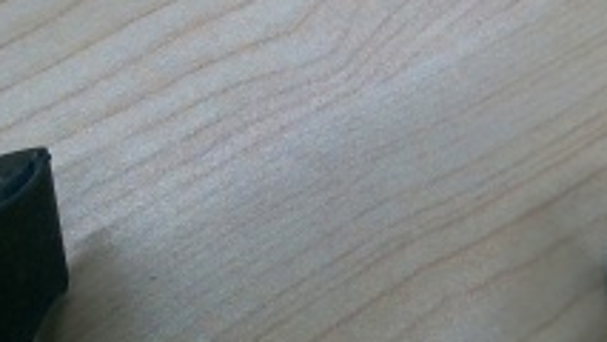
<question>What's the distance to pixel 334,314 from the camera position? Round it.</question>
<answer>About 9 centimeters</answer>
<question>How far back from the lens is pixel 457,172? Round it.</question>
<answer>About 11 centimeters</answer>
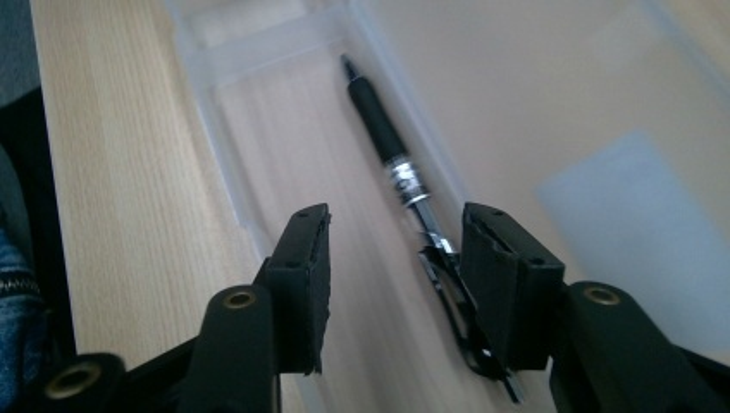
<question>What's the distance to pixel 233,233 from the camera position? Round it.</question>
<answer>About 15 centimeters</answer>
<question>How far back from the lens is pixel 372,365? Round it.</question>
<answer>About 13 centimeters</answer>
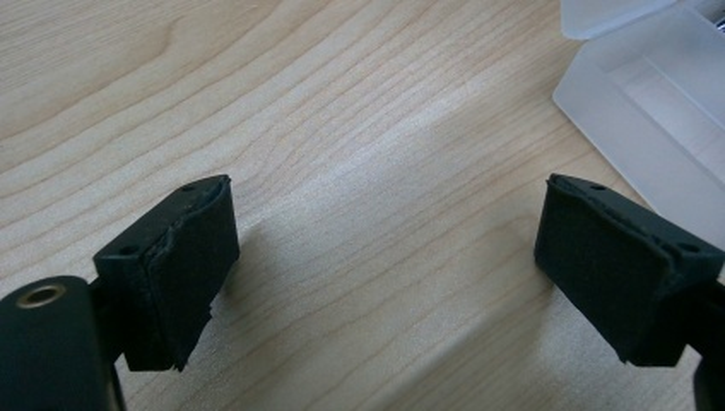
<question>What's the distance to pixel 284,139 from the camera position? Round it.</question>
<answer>About 11 centimeters</answer>
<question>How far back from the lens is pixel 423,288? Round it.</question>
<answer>About 10 centimeters</answer>
